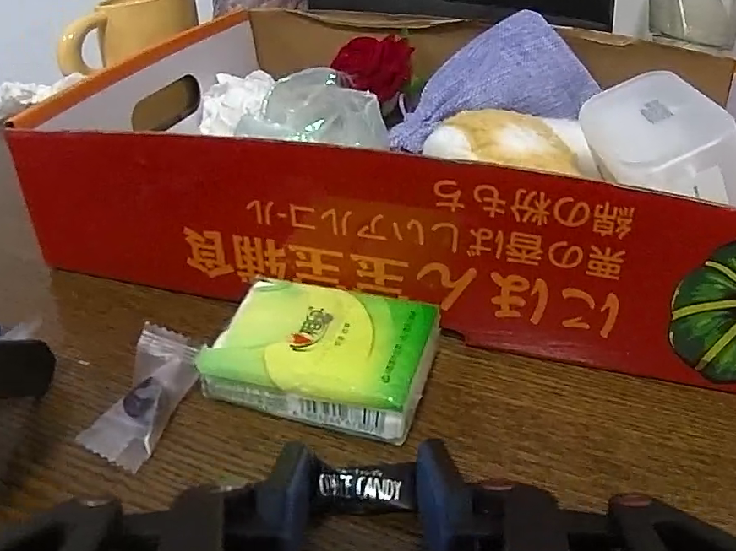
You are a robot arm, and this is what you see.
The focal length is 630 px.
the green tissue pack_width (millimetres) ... 66
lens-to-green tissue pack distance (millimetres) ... 184
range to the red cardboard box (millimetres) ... 181
